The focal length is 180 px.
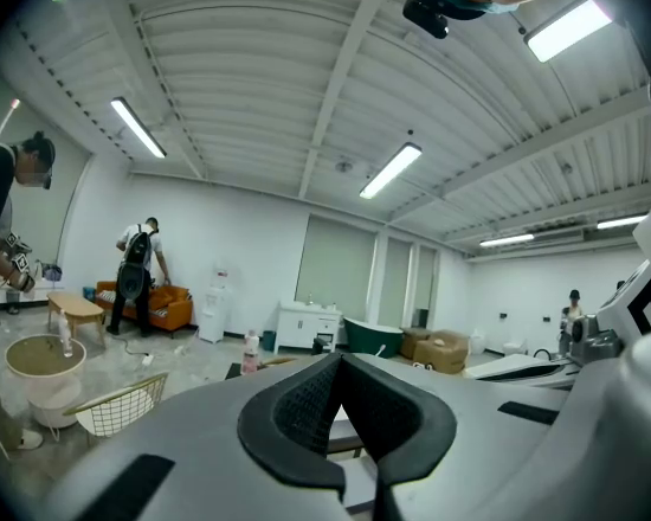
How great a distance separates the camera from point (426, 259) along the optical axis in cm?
383.7

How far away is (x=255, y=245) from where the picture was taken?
296.6 centimetres

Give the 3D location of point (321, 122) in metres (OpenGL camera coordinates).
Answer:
(-0.051, 1.321, -1.475)

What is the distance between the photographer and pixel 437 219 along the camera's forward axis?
314.9cm

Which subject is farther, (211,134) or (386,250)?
(386,250)

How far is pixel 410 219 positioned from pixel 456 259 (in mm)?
1910

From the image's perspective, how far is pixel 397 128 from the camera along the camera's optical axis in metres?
1.493

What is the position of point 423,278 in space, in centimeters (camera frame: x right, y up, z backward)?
(223.8, -41.5, -375.5)

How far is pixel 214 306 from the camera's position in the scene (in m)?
2.398

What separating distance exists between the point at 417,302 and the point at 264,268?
3273 millimetres

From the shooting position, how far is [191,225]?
107.35 inches

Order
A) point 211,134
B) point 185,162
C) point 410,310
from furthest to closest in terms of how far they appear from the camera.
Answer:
point 410,310 → point 185,162 → point 211,134

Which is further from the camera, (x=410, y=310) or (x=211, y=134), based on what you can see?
(x=410, y=310)

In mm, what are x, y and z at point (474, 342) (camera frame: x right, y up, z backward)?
(3489, -1933, -3201)

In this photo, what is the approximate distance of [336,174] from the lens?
2.487 m

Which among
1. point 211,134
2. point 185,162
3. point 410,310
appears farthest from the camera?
point 410,310

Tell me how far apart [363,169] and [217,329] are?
3.149 m

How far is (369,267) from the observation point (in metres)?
3.479

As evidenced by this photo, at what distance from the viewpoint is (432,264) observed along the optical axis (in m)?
3.870

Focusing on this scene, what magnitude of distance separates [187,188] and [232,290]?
6.866 feet

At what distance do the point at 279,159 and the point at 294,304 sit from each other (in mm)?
2189

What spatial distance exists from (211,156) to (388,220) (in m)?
3.294

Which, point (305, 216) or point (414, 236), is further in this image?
point (414, 236)
